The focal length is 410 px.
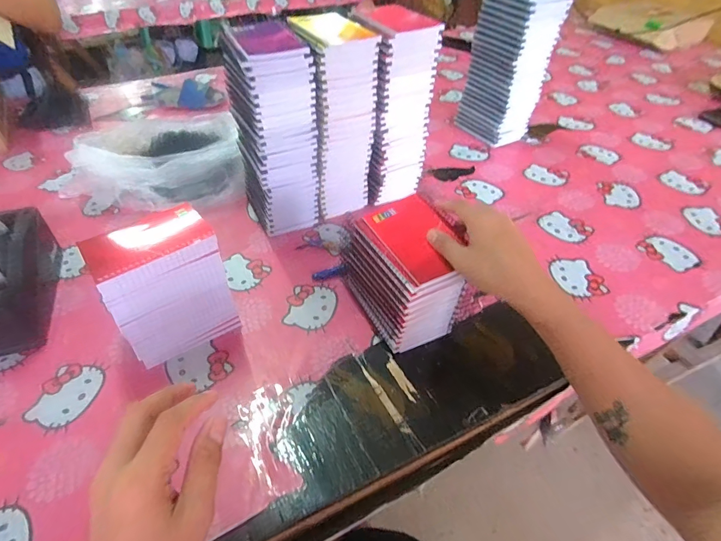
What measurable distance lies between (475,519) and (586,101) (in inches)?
47.83

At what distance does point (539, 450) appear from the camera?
1.323 m

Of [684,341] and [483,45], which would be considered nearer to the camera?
[483,45]

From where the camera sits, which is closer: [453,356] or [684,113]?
[453,356]

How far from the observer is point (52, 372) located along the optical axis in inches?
19.07

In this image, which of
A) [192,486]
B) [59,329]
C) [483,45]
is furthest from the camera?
[483,45]

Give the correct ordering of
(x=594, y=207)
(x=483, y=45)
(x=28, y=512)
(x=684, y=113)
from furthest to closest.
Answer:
(x=684, y=113)
(x=483, y=45)
(x=594, y=207)
(x=28, y=512)

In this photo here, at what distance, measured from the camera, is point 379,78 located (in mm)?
609

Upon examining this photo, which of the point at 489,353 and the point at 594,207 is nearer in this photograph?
the point at 489,353

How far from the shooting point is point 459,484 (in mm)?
1298

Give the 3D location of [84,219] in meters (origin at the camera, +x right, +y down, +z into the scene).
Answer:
(-0.506, -0.093, 0.707)

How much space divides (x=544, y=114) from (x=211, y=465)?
44.01 inches

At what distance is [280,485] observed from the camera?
16.40 inches

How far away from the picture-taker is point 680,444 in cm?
35.8

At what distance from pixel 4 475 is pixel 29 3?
1071mm

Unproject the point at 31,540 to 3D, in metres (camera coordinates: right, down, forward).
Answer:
(-0.311, 0.256, 0.361)

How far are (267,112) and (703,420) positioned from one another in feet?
1.820

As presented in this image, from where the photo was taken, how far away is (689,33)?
1492 mm

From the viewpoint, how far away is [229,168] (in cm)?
71.1

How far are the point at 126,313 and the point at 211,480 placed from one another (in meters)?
0.248

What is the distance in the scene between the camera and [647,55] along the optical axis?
1464 millimetres

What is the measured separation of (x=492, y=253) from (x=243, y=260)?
1.266 ft

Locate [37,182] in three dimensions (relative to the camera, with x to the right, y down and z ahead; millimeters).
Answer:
(-658, -178, 779)
